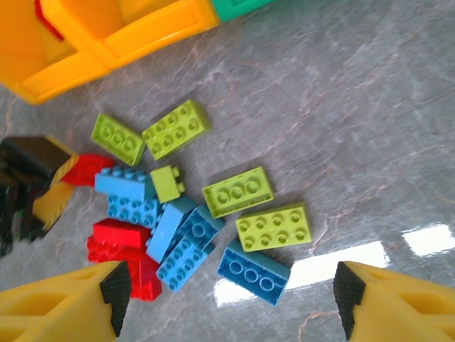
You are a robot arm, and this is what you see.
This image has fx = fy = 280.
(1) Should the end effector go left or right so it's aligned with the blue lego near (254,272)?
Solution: right
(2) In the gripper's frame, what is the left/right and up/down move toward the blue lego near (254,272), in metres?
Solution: 0.022 right, 0.131 down
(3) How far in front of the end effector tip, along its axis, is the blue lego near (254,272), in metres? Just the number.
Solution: 0.125
